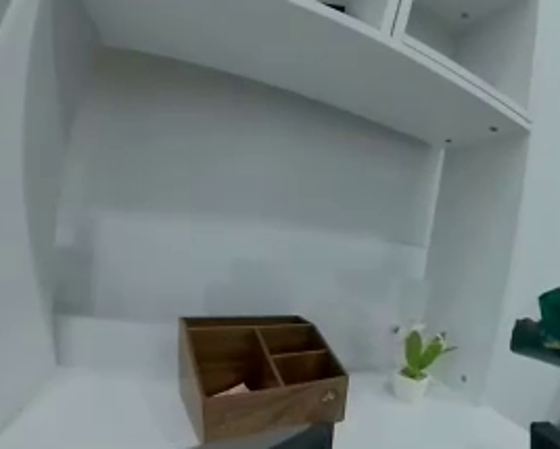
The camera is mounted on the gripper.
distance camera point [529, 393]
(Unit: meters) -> That's 0.684 meters.
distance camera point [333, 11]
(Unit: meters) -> That's 0.346 meters.
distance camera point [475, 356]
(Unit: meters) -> That's 0.440 meters.
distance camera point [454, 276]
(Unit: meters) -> That's 0.533 meters.
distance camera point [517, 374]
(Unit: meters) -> That's 0.672 meters.
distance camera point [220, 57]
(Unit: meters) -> That's 0.511 meters.
